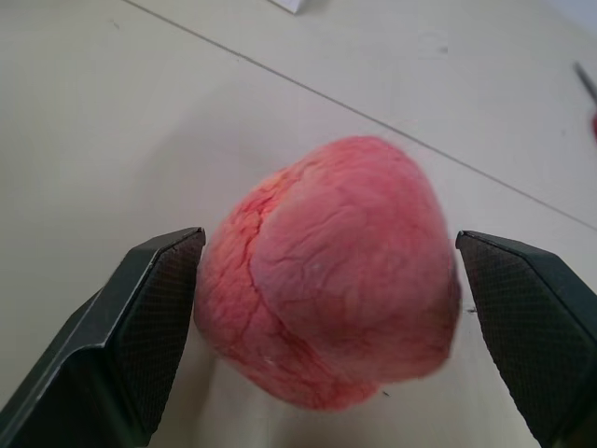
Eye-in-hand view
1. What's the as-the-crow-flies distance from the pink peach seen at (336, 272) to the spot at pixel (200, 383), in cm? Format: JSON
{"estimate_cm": 5.4}
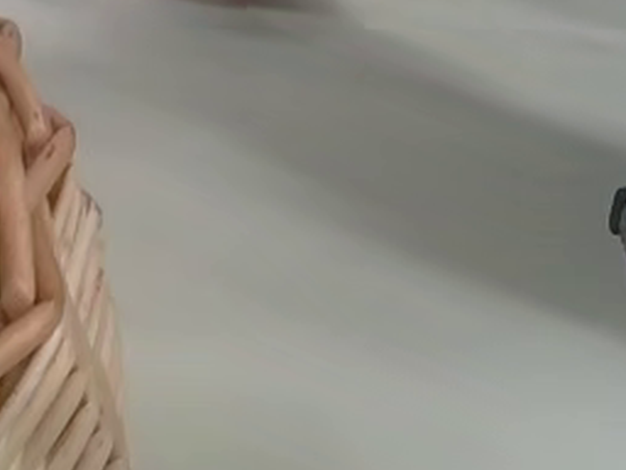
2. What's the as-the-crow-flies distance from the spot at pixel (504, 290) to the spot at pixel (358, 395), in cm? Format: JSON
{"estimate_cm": 5.7}
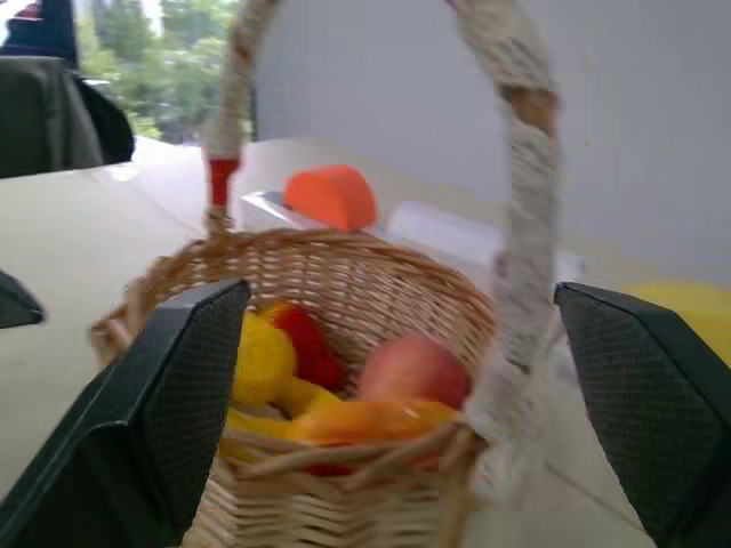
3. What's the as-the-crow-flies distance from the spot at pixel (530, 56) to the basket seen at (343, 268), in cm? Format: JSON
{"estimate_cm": 20.7}
